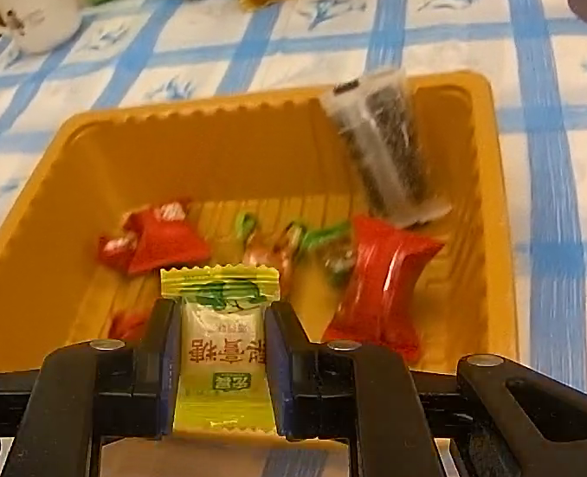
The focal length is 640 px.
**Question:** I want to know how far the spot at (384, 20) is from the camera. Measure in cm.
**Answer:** It's roughly 52.6 cm from the lens.

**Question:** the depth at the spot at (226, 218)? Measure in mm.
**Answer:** That's 410 mm.

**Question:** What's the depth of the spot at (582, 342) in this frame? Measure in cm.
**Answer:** Maybe 29.6 cm.

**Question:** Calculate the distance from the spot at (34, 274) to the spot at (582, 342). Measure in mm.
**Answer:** 302 mm or so.

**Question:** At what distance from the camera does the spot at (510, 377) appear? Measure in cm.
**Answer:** Roughly 8.7 cm from the viewpoint.

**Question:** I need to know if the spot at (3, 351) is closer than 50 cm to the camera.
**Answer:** yes

